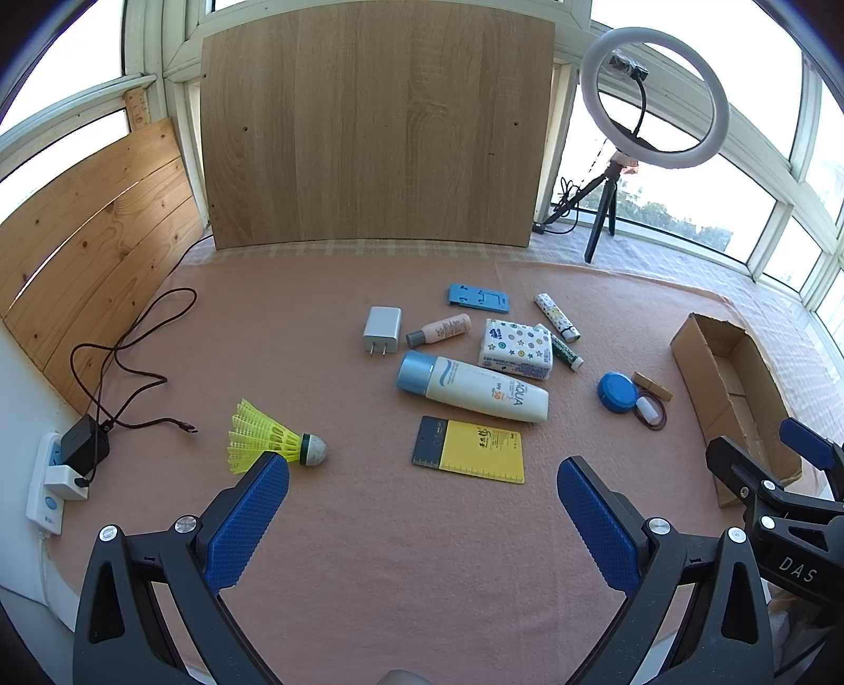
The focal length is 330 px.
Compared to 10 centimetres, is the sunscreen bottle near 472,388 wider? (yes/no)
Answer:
No.
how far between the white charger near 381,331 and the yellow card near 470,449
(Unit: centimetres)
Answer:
14.7 centimetres.
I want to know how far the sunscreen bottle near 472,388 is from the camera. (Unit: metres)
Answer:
0.287 metres.
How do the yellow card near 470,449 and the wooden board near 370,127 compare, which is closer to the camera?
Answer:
The yellow card.
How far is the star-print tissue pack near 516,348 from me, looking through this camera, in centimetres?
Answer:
31.8 centimetres.
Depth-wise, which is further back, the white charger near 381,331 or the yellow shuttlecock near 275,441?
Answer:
The white charger.
